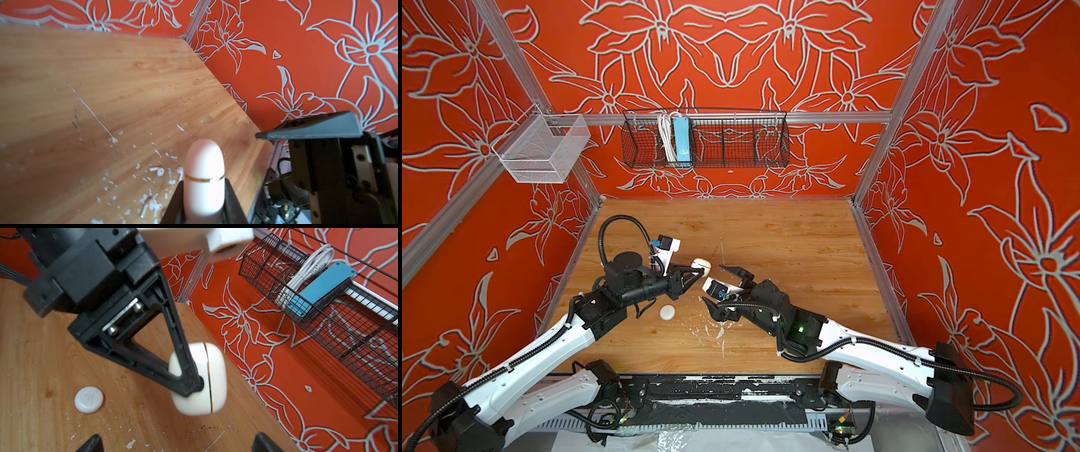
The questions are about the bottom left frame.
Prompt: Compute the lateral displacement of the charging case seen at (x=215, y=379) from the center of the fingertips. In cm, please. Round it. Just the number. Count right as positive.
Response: 3

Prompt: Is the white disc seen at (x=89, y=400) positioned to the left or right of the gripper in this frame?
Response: left

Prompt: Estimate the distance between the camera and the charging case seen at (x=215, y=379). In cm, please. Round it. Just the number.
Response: 13

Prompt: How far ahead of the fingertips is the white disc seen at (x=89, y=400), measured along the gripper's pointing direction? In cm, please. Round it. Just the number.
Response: 19

